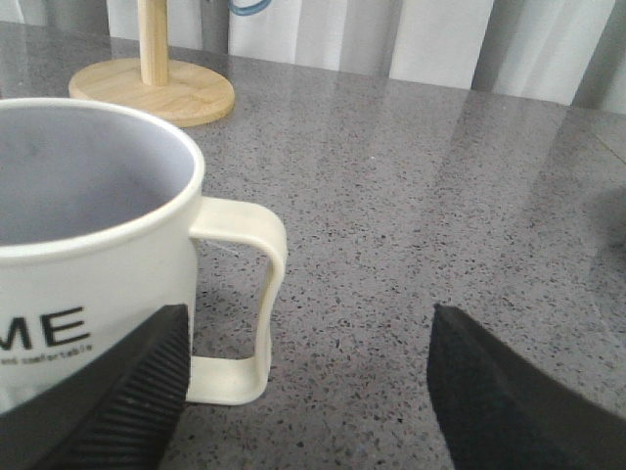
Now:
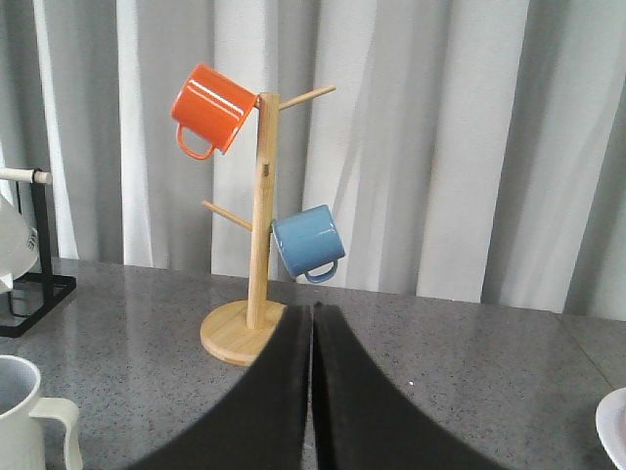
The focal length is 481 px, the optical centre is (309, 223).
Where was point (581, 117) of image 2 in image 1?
out of view
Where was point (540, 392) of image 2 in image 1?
[547, 175]
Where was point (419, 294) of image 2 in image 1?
[392, 76]
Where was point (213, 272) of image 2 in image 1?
[113, 35]
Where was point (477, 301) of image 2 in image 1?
[467, 87]
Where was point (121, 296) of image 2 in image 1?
out of view
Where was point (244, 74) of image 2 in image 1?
out of view
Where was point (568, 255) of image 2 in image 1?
[595, 20]
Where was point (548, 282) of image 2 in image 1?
[562, 60]
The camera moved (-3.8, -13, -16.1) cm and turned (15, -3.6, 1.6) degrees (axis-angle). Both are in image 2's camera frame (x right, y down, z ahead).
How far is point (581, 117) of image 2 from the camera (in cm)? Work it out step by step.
Same point in image 1: out of view, so can't triangulate
Estimated depth ≈ 61.4 cm
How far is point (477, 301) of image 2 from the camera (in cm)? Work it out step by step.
Same point in image 1: (467, 87)
Lens distortion: small
With the camera's turn undone = (467, 87) rotated by (-15, 3.6, -1.6) degrees = (492, 210)
Shift in y = 210 − 301 = -91 px
Pixels from centre = 210 − 223 = -13 px
Depth = (focal length × move down − pixels from centre × move ahead) / shift = (481 × (-13) − (-13) × (-16.1)) / (-91) = (-6253 − 209.3) / (-91) = -6462.3 / (-91) = 71.0 cm
